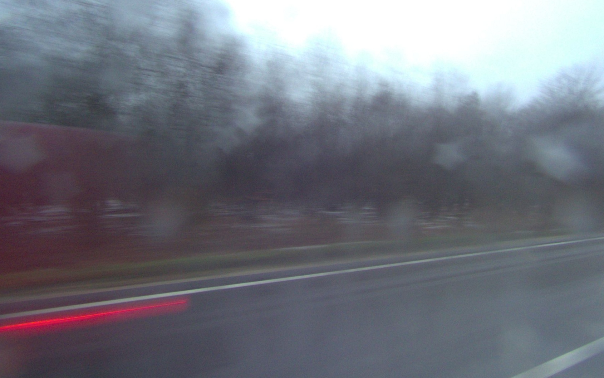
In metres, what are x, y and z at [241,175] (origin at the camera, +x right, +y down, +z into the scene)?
(-0.38, -0.08, 2.22)

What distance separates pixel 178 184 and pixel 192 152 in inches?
9.3

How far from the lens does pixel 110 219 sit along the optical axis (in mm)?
1905

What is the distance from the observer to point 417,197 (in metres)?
19.3

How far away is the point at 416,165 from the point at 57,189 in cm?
1901

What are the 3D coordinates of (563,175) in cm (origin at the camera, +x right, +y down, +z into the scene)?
(2036, -101, 2702)

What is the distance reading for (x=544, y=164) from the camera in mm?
30011

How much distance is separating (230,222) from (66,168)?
93 cm

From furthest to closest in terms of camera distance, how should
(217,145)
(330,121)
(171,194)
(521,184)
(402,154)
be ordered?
(521,184) → (402,154) → (330,121) → (217,145) → (171,194)

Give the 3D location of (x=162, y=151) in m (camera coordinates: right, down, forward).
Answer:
(-0.85, -0.22, 2.17)

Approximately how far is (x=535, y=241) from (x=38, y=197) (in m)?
10.6

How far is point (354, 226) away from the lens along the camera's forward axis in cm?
1436

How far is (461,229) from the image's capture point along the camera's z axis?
475 inches

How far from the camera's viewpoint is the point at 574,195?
2665 centimetres

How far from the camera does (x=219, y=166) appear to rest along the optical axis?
2.32 metres

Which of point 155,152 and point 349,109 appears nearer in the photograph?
point 155,152

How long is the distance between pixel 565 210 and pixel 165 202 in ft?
98.3

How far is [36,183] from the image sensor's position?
180cm

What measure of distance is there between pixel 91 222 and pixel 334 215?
42.9 ft

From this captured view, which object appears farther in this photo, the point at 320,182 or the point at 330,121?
the point at 330,121

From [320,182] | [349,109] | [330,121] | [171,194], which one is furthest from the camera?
[349,109]

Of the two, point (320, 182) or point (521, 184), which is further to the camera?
point (521, 184)

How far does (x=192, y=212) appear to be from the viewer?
214 centimetres
